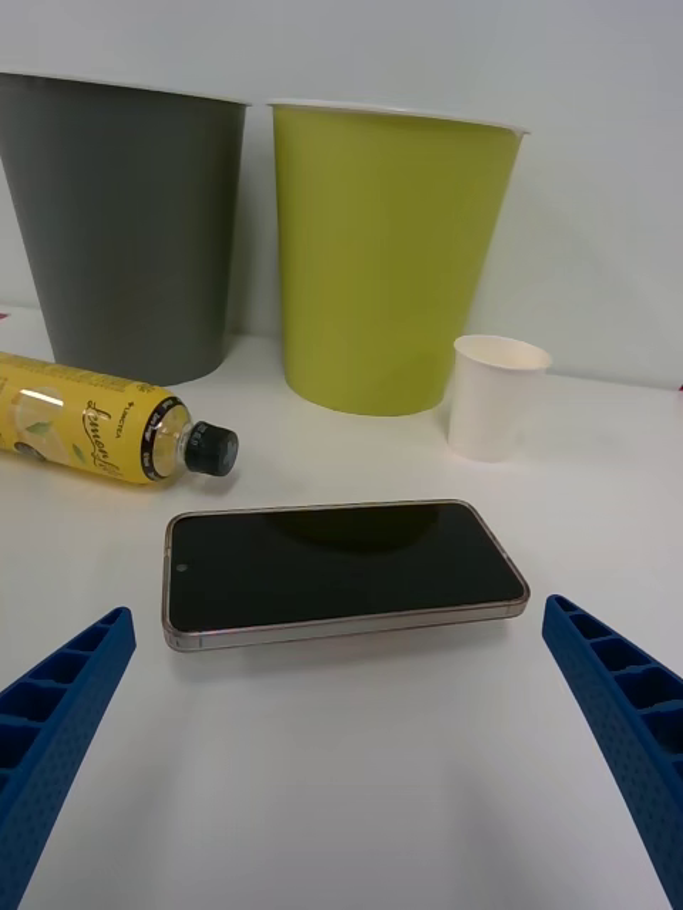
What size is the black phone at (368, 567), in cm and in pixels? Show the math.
Physical size ≈ 16.3 cm
Edges: (164, 584), (509, 557)
Size in pixels = √((509 − 164)² + (584 − 557)²) = 346 px
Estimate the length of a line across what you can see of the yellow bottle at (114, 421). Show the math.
Physical size ≈ 6.0 cm
Edges: (103, 474), (123, 380)
Size in pixels = √((123 − 103)² + (474 − 380)²) = 96 px
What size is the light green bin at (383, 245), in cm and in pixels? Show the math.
Physical size ≈ 22.6 cm
Edges: (360, 413), (398, 111)
Size in pixels = √((398 − 360)² + (413 − 111)²) = 304 px
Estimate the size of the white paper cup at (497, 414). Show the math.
Physical size ≈ 10.0 cm
Edges: (494, 461), (504, 337)
Size in pixels = √((504 − 494)² + (461 − 337)²) = 124 px
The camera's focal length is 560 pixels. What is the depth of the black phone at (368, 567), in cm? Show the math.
Depth = focal length × physical size ÷ size in pixels = 560 × 16.3 ÷ 346 = 26.4 cm
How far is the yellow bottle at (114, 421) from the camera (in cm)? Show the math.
Depth = focal length × physical size ÷ size in pixels = 560 × 6.0 ÷ 96 = 35.0 cm
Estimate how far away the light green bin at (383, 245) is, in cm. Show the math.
Depth = focal length × physical size ÷ size in pixels = 560 × 22.6 ÷ 304 = 41.6 cm
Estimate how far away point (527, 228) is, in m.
0.554
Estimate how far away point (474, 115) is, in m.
0.509
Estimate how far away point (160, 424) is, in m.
0.334
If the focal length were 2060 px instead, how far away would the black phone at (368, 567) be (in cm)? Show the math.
Depth = focal length × physical size ÷ size in pixels = 2060 × 16.3 ÷ 346 = 97.0 cm
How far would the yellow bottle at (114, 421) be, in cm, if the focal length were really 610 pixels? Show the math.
Depth = focal length × physical size ÷ size in pixels = 610 × 6.0 ÷ 96 = 38.1 cm
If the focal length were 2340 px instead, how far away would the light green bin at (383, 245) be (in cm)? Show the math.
Depth = focal length × physical size ÷ size in pixels = 2340 × 22.6 ÷ 304 = 174.0 cm
